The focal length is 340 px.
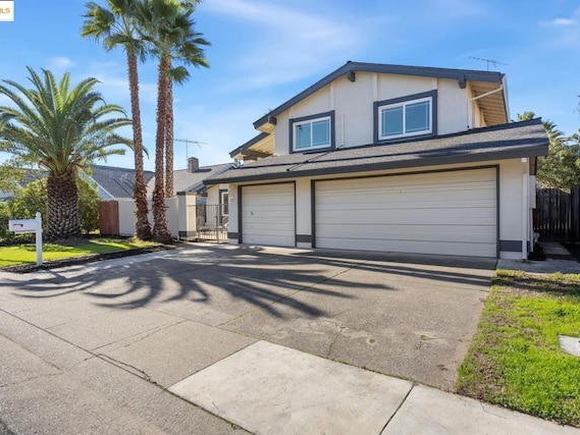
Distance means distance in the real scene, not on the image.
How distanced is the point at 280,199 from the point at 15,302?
933 centimetres

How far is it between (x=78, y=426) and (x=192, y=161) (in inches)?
1202

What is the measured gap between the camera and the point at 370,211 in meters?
12.2

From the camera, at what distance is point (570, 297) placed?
6.03m

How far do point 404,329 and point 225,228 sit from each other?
58.0 ft

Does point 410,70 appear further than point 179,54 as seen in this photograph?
No

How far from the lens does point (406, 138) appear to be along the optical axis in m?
13.1

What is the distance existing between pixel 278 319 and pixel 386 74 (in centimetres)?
1126

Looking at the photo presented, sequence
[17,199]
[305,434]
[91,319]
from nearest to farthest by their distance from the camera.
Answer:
[305,434]
[91,319]
[17,199]

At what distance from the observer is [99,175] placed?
3216cm

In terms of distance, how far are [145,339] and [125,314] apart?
4.45ft

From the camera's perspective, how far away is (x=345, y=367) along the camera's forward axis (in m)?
3.83

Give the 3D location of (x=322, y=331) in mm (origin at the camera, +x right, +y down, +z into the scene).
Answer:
(451, 1597, 4827)

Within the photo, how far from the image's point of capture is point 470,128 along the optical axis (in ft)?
40.3

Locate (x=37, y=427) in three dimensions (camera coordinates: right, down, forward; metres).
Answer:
(-2.12, 1.76, 2.79)

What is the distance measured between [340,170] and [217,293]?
6.17 m

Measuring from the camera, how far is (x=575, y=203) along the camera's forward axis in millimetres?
14164

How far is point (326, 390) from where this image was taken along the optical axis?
3353 mm

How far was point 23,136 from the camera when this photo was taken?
1395cm

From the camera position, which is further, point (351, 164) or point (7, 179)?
point (7, 179)

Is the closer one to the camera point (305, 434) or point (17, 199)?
point (305, 434)

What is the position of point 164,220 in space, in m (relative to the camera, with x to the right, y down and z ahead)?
(-5.83, 0.14, 15.72)

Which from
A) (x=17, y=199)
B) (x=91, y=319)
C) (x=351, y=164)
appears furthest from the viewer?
(x=17, y=199)
